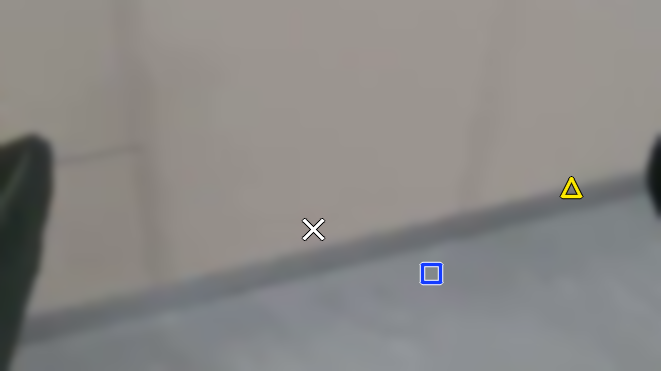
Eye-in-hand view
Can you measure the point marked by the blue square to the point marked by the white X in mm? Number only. 188
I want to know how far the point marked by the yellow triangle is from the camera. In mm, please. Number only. 1214
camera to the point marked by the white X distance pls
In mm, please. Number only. 1039
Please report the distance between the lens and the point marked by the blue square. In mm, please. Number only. 1111
